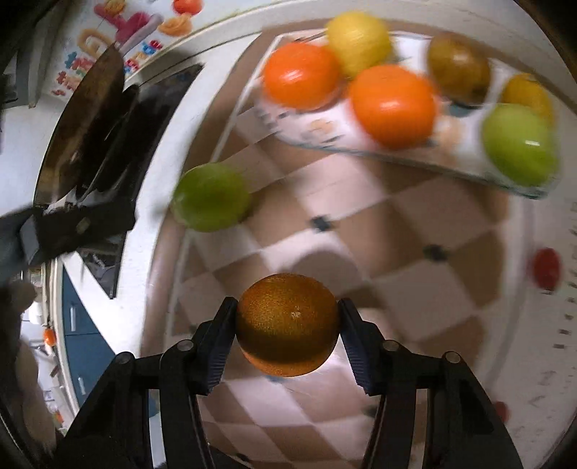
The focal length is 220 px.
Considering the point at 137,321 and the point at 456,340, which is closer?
the point at 456,340

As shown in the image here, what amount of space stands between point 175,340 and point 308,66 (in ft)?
0.85

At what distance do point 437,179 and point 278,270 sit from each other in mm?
133

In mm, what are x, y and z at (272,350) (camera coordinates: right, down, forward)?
(-6, 46, 91)

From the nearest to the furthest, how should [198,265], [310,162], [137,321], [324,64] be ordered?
[324,64]
[310,162]
[198,265]
[137,321]

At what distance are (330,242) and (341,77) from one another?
0.12 metres

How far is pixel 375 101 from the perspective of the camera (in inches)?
3.77

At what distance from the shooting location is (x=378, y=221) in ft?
0.45

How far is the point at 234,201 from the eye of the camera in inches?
5.71

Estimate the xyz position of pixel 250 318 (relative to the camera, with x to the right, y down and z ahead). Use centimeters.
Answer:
(-1.6, 3.3, 9.6)

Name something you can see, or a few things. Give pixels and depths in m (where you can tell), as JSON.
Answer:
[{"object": "small red fruit", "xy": [546, 269]}, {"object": "green fruit", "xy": [211, 196], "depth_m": 0.138}, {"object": "dark orange", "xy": [287, 324], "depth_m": 0.091}, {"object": "plate", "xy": [324, 133], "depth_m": 0.148}]

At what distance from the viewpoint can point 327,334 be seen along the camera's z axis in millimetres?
95

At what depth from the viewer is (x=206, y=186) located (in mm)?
137

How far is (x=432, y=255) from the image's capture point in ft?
0.40

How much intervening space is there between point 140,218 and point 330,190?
231 millimetres

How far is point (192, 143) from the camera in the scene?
0.715ft

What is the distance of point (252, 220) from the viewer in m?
0.17

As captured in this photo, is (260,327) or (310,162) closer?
(260,327)
